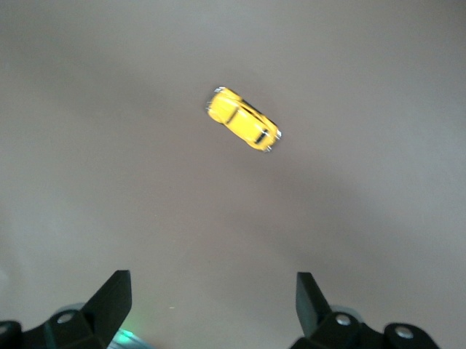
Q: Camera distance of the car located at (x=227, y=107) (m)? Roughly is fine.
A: 0.39 metres.
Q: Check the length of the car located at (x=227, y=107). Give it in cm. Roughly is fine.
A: 11 centimetres.
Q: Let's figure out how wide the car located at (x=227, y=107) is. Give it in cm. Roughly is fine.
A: 4 centimetres.
